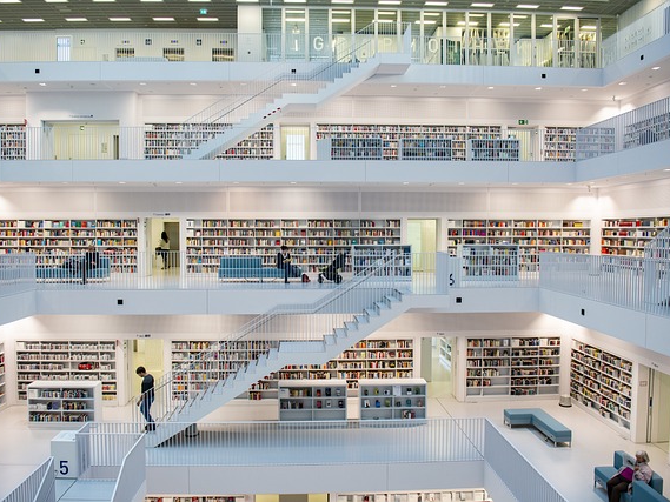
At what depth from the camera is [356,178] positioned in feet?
42.1

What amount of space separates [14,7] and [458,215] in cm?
1313

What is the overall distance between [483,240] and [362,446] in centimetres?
693

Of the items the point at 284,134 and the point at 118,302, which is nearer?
the point at 118,302

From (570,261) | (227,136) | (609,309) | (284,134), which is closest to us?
(609,309)

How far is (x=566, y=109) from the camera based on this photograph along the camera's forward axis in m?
15.4

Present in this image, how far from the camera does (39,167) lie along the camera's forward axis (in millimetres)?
12726

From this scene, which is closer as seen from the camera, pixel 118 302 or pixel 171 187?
pixel 118 302

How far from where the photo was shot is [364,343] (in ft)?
45.0

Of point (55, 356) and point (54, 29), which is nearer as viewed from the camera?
point (55, 356)

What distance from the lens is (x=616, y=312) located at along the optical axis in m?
9.03

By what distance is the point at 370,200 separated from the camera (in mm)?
14646

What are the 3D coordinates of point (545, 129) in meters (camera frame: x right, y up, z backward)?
(5.71, 3.29, -15.31)

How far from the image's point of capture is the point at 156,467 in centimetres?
946

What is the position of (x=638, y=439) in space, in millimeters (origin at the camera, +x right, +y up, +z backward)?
(5902, -3662, -11011)

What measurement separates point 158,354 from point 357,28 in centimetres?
1120

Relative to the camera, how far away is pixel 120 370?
43.1 feet

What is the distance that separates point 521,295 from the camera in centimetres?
1172

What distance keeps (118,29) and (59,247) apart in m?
7.02

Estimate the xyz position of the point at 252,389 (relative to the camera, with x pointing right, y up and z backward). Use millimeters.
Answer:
(-1968, -3317, -13338)

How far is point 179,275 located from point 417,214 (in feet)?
20.5

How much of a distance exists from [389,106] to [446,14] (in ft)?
10.7

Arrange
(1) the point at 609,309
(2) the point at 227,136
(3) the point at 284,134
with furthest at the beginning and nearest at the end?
(3) the point at 284,134, (2) the point at 227,136, (1) the point at 609,309
